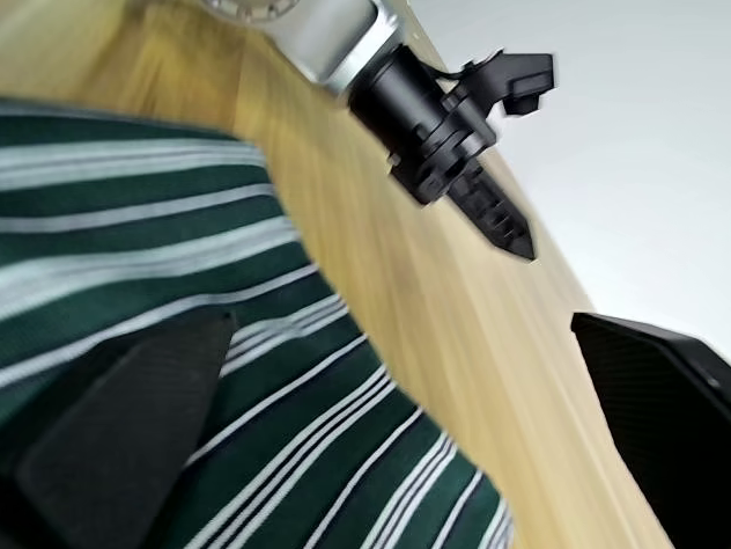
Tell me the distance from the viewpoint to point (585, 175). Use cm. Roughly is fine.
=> 68 cm, roughly.
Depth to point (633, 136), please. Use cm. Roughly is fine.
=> About 64 cm.
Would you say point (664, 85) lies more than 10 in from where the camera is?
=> Yes
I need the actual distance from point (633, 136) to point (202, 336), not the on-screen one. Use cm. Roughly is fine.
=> My estimate is 80 cm.
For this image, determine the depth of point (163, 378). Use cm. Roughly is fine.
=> About 7 cm.
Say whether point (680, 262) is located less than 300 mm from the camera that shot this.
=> No
